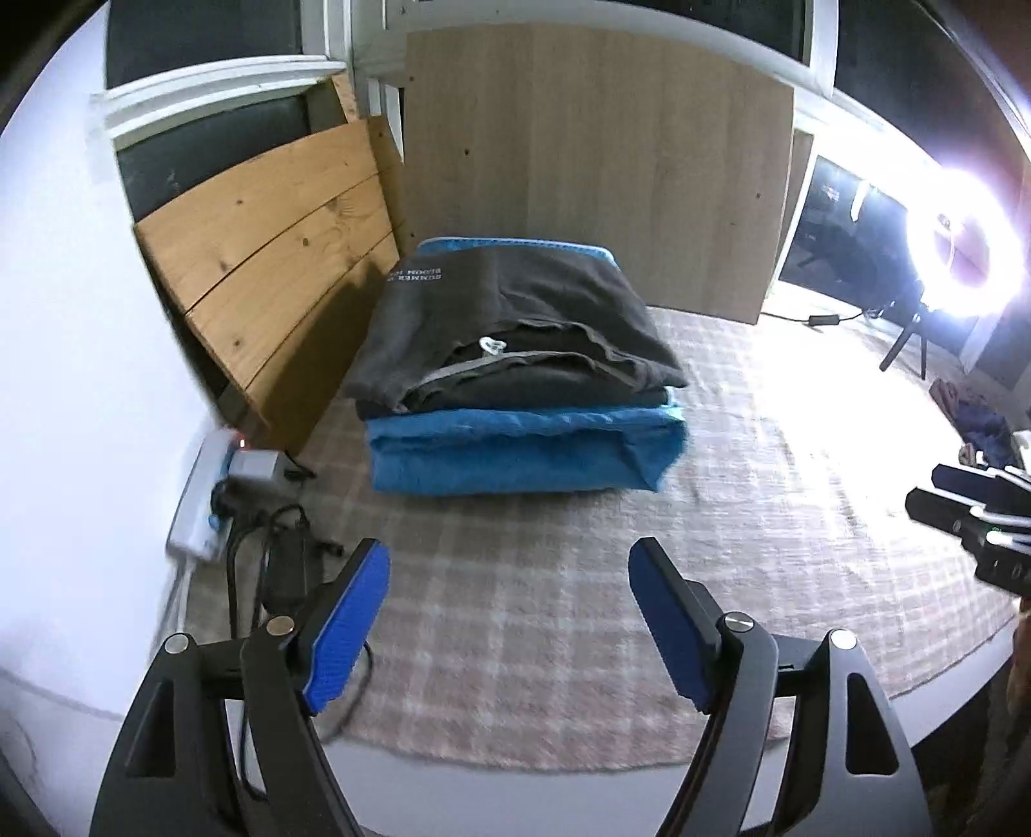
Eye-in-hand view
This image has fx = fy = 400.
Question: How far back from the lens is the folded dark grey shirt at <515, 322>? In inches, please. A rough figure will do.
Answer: Approximately 12in.

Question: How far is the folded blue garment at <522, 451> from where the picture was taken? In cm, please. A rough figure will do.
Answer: Approximately 29cm.

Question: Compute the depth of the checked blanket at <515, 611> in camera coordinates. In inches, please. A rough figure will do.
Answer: Approximately 10in.

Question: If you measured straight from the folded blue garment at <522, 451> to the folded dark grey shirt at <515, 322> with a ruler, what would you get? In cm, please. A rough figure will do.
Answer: Approximately 10cm.

